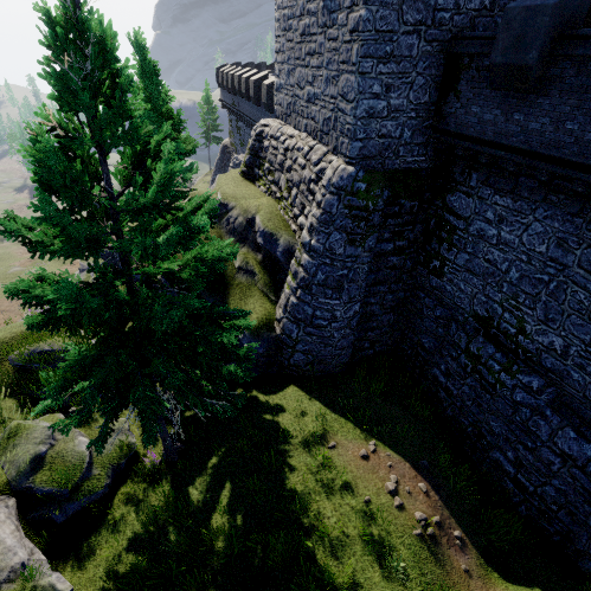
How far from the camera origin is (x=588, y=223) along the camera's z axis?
32.4ft

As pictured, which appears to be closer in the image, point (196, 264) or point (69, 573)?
point (196, 264)

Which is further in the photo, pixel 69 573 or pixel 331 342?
pixel 331 342

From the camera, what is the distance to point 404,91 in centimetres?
1242

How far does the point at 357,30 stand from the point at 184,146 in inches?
283

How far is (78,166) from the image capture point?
7.69 meters

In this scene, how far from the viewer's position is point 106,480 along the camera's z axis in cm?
1135

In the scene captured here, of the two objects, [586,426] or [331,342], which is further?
[331,342]

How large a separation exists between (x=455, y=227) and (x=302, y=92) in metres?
8.64

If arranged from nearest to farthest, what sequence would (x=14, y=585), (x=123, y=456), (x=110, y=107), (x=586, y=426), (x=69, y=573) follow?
(x=110, y=107) → (x=14, y=585) → (x=69, y=573) → (x=586, y=426) → (x=123, y=456)

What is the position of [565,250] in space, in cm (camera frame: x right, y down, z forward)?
(725, -121, 1050)

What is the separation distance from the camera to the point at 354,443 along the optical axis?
12304mm

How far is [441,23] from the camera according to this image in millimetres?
11687

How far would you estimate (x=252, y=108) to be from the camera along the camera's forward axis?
32298mm

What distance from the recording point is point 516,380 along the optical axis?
12.1 metres

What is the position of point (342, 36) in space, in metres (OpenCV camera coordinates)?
(1.50, -8.39, 12.47)

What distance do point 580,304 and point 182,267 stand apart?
10431mm

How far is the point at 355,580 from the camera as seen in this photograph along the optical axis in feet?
29.5

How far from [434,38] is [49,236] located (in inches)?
478

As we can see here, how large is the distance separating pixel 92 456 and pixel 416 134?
595 inches

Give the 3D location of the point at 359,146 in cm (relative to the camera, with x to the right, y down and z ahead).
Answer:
(212, -502, 1295)

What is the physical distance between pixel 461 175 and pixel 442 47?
3.94 metres

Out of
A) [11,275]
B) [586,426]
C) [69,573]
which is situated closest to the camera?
[69,573]
